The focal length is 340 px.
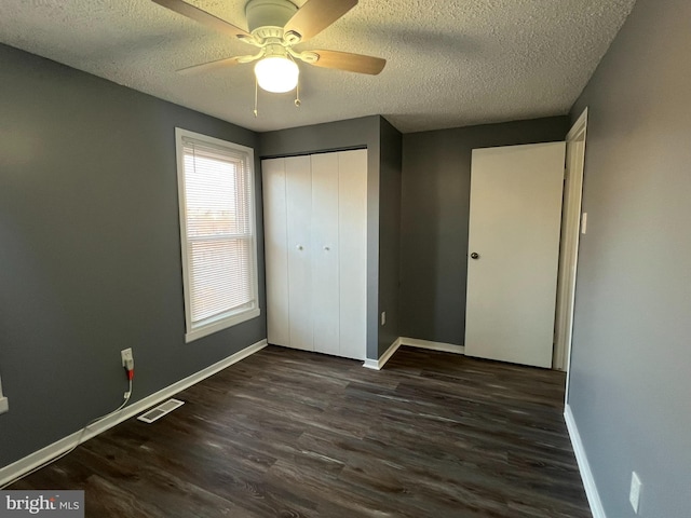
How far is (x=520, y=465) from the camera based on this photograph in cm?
185

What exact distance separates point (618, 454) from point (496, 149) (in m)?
2.46

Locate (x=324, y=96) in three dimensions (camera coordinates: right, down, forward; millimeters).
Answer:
(-148, -1144, 2391)

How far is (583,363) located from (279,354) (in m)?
2.54

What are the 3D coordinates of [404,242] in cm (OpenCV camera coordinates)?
(61, -17, 354)

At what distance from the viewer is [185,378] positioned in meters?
2.74

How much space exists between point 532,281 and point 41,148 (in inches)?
141

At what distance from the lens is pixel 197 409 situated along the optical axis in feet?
7.94

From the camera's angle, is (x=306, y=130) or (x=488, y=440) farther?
(x=306, y=130)

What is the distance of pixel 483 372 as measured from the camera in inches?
117

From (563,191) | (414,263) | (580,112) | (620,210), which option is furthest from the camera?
(414,263)

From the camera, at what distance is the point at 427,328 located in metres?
3.54

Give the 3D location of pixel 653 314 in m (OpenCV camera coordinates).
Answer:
(0.99, 0.18, 1.09)

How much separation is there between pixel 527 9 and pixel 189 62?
1.69 metres

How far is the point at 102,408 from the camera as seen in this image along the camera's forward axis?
2.17 m

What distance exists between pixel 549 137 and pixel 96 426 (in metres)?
4.01

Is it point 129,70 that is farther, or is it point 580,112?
point 580,112

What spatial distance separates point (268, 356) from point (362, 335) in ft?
3.18

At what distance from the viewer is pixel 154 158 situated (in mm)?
2418

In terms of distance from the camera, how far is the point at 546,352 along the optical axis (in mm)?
3033

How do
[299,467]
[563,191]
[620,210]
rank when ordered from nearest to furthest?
[620,210] → [299,467] → [563,191]

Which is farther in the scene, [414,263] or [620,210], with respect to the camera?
[414,263]

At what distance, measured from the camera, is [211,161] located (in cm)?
292
